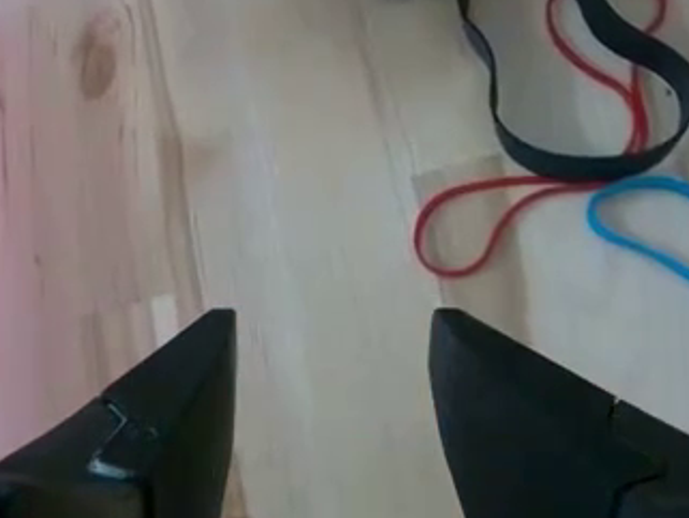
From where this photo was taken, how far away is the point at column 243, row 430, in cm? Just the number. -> 23.9
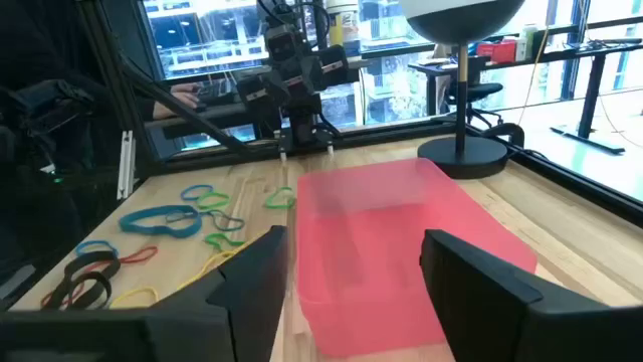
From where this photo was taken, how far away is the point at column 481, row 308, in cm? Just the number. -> 7.1
